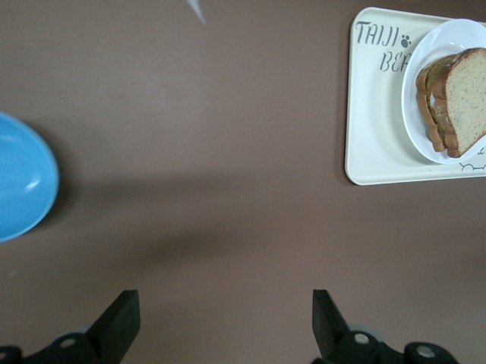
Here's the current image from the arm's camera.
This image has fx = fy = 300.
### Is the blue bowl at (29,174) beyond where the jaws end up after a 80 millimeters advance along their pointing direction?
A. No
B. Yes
B

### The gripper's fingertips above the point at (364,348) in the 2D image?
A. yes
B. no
A

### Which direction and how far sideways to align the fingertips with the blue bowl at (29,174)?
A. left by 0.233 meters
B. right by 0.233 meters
A

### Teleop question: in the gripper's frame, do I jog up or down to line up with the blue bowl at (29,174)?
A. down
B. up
B

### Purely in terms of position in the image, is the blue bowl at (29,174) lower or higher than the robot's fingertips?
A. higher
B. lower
A

